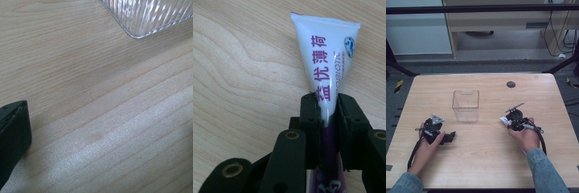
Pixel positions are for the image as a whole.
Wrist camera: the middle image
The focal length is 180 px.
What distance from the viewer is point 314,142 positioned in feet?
0.250

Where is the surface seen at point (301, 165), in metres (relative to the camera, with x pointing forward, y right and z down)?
(0.054, 0.004, 0.021)

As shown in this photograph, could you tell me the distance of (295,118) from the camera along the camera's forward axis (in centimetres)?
8.9

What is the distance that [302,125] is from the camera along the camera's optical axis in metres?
0.075

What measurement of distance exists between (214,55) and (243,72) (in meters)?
0.027

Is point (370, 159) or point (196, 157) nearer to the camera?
point (370, 159)

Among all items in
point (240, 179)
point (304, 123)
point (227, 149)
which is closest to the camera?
point (240, 179)

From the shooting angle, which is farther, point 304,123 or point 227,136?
point 227,136

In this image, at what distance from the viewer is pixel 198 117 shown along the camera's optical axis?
13.3 cm

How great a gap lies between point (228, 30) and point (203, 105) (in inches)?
2.36

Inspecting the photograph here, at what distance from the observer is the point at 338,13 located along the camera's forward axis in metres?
0.134

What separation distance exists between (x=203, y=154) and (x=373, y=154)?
114mm

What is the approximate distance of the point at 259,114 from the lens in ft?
0.421

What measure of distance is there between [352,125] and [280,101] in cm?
6.6

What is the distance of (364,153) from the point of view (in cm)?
7.1

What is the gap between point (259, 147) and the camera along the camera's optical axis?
12.5 cm

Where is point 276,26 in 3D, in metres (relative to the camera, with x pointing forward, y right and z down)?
(0.138, -0.010, -0.055)
